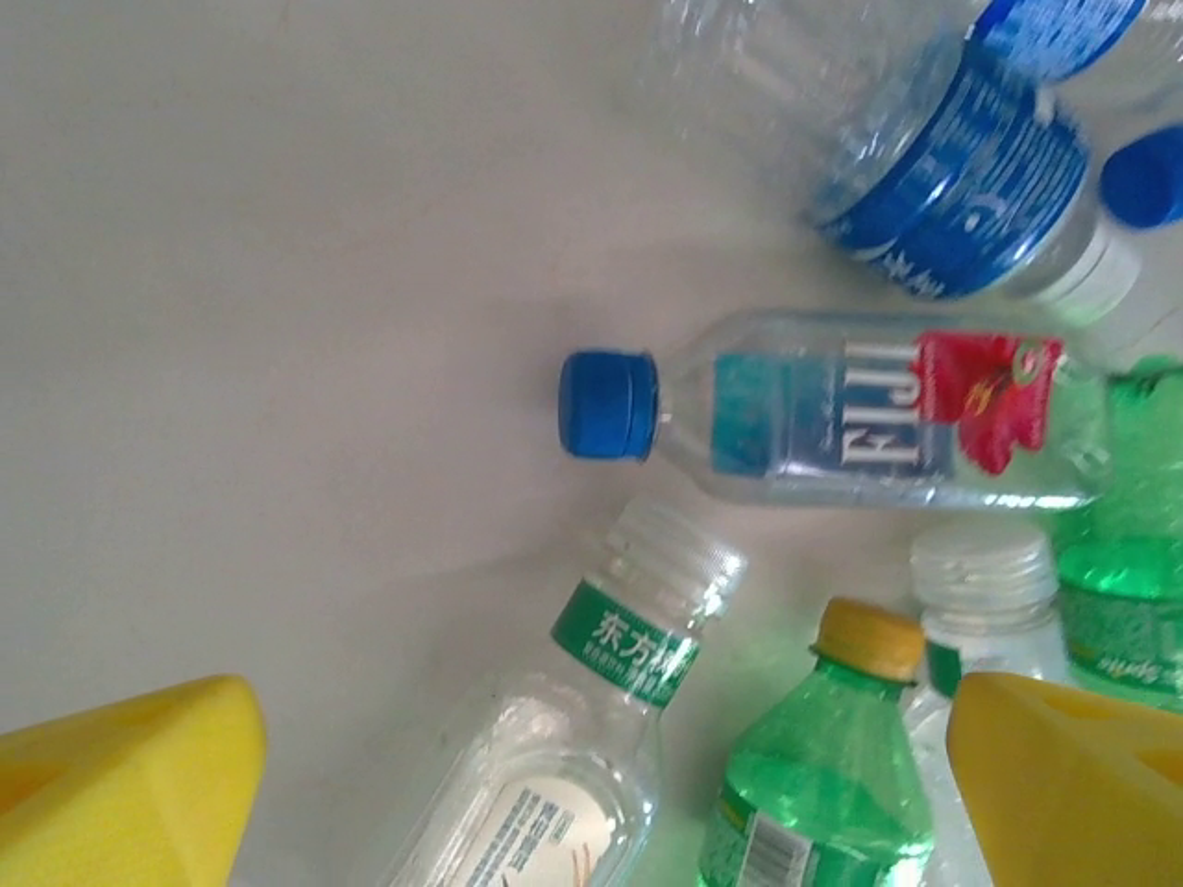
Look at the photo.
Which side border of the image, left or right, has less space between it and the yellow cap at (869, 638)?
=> right
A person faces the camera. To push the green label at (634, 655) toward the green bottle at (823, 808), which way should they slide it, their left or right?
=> left
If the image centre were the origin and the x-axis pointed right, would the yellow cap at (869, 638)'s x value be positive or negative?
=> positive
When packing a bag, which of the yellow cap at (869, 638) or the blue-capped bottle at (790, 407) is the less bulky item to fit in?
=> the yellow cap
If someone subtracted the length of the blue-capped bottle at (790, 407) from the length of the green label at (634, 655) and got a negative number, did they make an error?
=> no
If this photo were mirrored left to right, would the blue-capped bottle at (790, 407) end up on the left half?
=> yes
